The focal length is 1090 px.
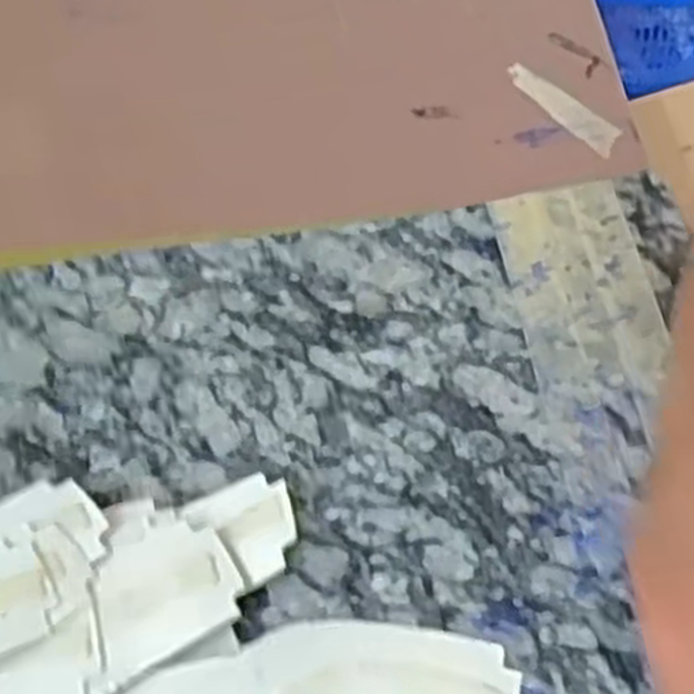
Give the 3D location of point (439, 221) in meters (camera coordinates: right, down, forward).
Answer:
(0.028, -0.038, 0.326)

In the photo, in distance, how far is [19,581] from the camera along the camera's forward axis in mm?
244

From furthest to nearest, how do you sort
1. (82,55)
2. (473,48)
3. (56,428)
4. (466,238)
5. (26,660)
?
(82,55), (473,48), (466,238), (56,428), (26,660)

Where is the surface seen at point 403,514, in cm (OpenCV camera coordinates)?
(1.4, 4.0, 26.7)

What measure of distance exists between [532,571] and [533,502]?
18mm

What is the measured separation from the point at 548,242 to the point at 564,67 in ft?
0.437

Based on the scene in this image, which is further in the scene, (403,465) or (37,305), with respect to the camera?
(37,305)

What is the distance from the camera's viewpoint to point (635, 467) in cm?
26.8

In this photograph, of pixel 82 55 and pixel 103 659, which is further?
pixel 82 55

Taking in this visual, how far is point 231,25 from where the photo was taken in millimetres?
475

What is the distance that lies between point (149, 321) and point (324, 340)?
0.167 feet

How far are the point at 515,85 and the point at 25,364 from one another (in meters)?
0.218

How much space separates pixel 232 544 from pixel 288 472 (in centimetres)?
2.7

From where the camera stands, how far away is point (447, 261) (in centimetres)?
31.6

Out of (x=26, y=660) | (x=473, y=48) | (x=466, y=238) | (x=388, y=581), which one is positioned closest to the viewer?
(x=26, y=660)

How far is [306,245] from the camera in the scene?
1.063 feet

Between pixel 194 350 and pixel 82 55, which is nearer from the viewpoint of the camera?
pixel 194 350

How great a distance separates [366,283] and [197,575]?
10.2cm

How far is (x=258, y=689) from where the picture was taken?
0.769 feet

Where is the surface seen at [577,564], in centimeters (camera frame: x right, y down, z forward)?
(5.4, 5.0, 25.4)

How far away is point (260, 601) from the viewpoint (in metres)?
0.255

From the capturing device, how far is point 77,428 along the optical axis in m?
0.291

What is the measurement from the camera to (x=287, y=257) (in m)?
0.321
